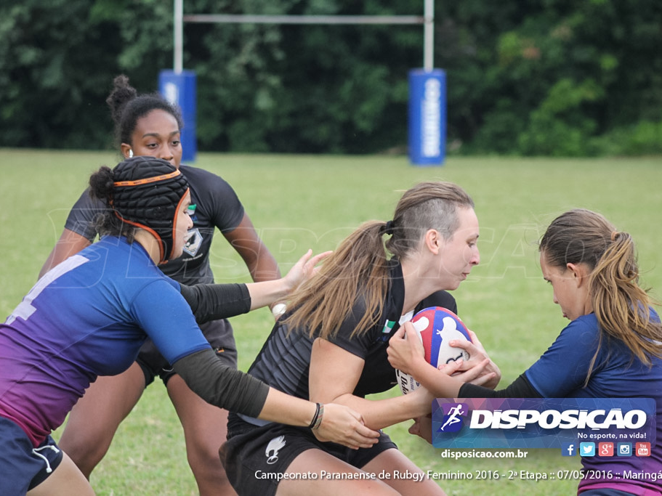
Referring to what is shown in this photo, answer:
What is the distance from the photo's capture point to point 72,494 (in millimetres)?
5315

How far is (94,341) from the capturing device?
5.00 meters

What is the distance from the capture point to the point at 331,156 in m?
54.1

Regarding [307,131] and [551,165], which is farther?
[307,131]

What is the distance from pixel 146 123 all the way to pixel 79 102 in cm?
5352

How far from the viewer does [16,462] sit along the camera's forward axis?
191 inches

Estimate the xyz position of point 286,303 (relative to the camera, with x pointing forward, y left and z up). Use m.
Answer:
(6.22, 0.16, -0.20)

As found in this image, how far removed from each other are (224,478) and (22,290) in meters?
9.30

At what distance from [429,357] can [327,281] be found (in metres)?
0.42

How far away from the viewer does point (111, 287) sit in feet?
16.3

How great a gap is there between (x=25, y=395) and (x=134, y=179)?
78 cm

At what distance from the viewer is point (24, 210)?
84.0 feet

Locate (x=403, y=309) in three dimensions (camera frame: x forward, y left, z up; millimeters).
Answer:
(5803, -243, -206)

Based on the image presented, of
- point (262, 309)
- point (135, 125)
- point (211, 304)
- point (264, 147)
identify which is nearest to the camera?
point (211, 304)

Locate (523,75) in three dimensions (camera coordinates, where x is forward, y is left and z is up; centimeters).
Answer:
(6008, -666, 598)

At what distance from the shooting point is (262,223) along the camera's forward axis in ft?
75.5

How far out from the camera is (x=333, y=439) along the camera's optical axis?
5238 millimetres

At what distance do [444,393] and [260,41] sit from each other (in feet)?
170

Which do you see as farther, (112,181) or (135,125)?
(135,125)

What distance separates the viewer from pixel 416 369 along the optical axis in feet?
17.4

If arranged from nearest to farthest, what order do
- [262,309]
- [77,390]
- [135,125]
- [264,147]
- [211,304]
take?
[77,390], [211,304], [135,125], [262,309], [264,147]

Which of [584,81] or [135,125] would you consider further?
[584,81]

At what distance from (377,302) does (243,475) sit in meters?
0.74
